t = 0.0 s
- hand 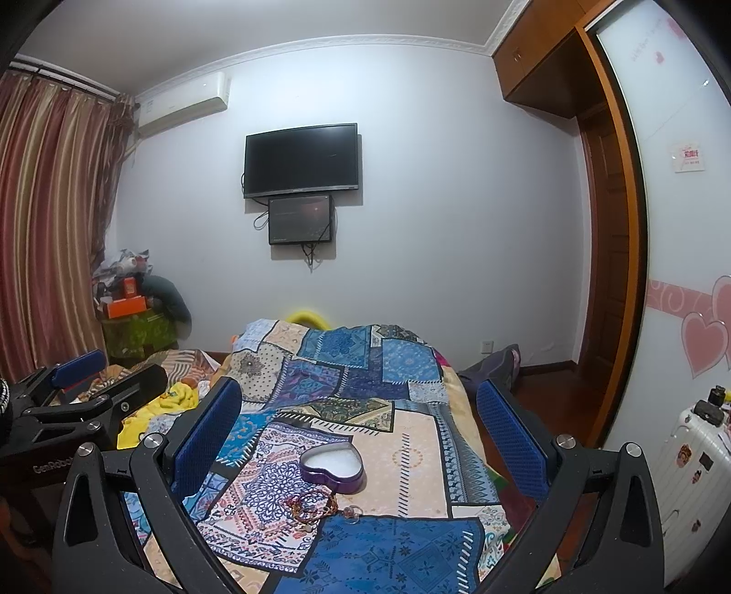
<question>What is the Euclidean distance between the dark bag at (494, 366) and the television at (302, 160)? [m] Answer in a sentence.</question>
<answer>The segment joining the dark bag at (494, 366) and the television at (302, 160) has a length of 1.70 metres.</answer>
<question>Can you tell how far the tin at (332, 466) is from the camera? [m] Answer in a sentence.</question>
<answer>The depth of the tin at (332, 466) is 0.39 metres.</answer>
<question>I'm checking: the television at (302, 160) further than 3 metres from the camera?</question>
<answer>no</answer>
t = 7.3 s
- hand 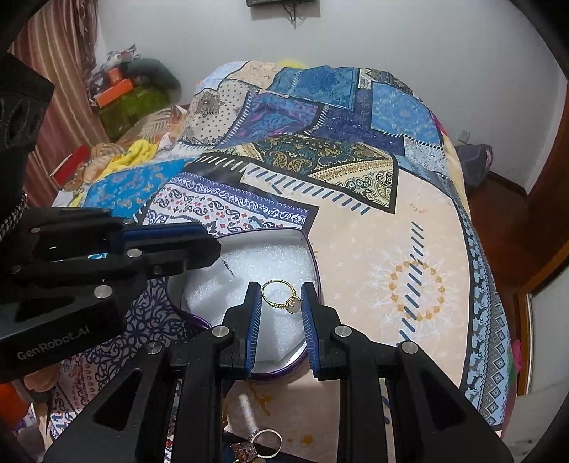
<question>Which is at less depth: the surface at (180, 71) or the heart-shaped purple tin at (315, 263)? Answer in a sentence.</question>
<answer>Comparing how far the surface at (180, 71) and the heart-shaped purple tin at (315, 263) are from the camera, the nearer is the heart-shaped purple tin at (315, 263).</answer>
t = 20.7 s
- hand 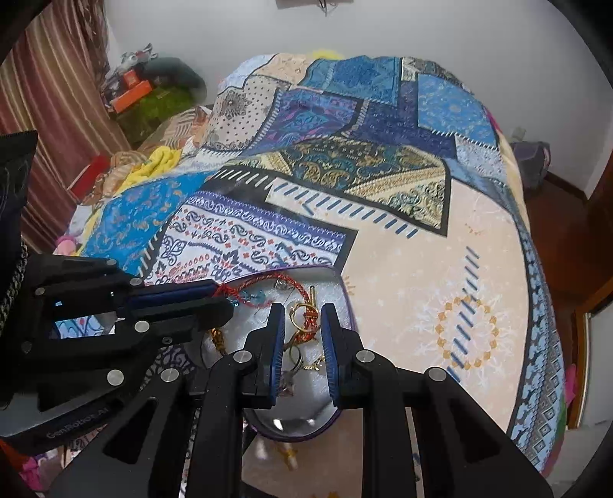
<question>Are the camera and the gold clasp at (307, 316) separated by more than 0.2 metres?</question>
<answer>no</answer>
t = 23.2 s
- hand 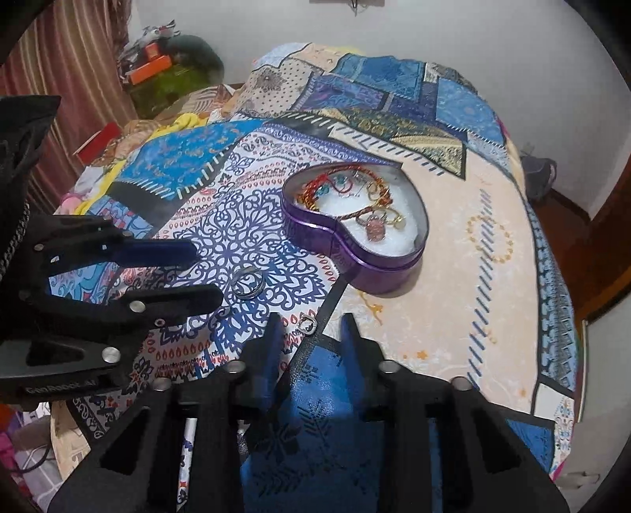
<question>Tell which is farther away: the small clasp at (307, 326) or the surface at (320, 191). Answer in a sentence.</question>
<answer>Ranking the small clasp at (307, 326) and the surface at (320, 191) by depth, the farther comes out as the surface at (320, 191).</answer>
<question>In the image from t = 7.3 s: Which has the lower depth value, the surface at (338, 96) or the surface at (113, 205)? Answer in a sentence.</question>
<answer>Comparing how far the surface at (338, 96) and the surface at (113, 205) are from the camera, the nearer is the surface at (113, 205).</answer>
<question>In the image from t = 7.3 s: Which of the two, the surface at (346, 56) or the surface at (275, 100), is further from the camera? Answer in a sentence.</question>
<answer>Comparing the surface at (346, 56) with the surface at (275, 100), the object at greater depth is the surface at (346, 56).</answer>
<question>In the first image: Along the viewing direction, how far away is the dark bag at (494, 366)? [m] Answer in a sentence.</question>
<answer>The camera depth at the dark bag at (494, 366) is 1.53 metres.</answer>
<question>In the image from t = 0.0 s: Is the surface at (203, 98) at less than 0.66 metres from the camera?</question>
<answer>no</answer>
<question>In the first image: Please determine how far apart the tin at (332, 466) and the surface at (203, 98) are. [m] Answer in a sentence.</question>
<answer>The distance of the tin at (332, 466) from the surface at (203, 98) is about 2.25 metres.</answer>
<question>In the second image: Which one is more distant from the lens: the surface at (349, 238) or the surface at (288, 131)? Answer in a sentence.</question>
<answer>In terms of distance to the camera, between the surface at (349, 238) and the surface at (288, 131) the larger belongs to the surface at (288, 131).</answer>
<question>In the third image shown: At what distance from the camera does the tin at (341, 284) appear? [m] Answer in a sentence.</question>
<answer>The estimated depth of the tin at (341, 284) from the camera is 0.13 metres.</answer>
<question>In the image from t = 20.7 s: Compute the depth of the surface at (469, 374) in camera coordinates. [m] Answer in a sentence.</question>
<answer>The surface at (469, 374) lies at roughly 0.11 metres from the camera.</answer>
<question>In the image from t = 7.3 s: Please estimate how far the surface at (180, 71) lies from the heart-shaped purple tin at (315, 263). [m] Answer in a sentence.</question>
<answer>A string stretched from the surface at (180, 71) to the heart-shaped purple tin at (315, 263) would measure 1.84 metres.</answer>
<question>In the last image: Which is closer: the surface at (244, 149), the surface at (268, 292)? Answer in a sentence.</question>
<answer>Out of the surface at (244, 149) and the surface at (268, 292), closest to the camera is the surface at (268, 292).</answer>
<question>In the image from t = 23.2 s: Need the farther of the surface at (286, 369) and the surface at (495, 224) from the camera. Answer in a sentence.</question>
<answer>Measured from the camera, the farther of the surface at (286, 369) and the surface at (495, 224) is the surface at (495, 224).</answer>
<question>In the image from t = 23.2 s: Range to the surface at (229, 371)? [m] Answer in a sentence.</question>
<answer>The surface at (229, 371) appears at a camera distance of 0.08 metres.</answer>
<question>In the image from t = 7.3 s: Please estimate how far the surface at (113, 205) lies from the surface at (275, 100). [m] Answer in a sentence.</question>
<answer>Measured point to point, the surface at (113, 205) and the surface at (275, 100) are 0.45 metres apart.</answer>
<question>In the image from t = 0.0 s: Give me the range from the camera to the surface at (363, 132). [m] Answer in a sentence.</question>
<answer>The picture puts the surface at (363, 132) at a depth of 1.56 metres.</answer>
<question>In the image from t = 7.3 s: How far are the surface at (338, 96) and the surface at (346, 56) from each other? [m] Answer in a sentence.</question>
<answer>Taking depth into account, the surface at (338, 96) and the surface at (346, 56) are 0.80 metres apart.</answer>
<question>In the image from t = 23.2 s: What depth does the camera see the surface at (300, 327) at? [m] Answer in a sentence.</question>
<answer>Along the camera's viewing axis, the surface at (300, 327) is 0.13 metres out.</answer>
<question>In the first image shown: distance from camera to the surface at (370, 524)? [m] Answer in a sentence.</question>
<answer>The camera depth at the surface at (370, 524) is 0.28 metres.</answer>
